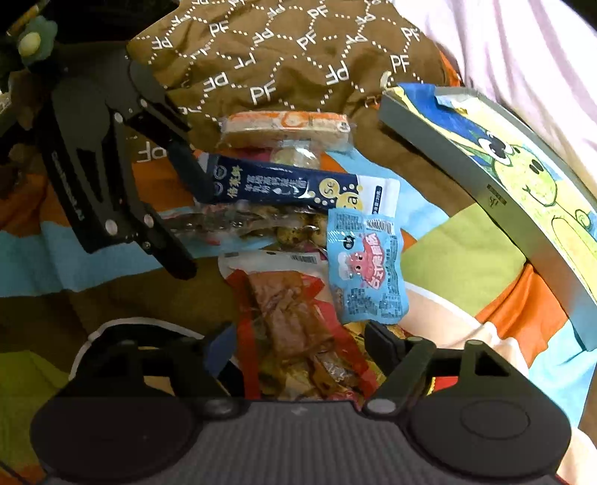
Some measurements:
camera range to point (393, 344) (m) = 0.104
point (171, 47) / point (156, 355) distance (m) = 0.413
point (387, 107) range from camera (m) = 0.263
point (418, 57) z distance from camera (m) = 0.293
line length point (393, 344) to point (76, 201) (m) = 0.146
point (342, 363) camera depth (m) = 0.151
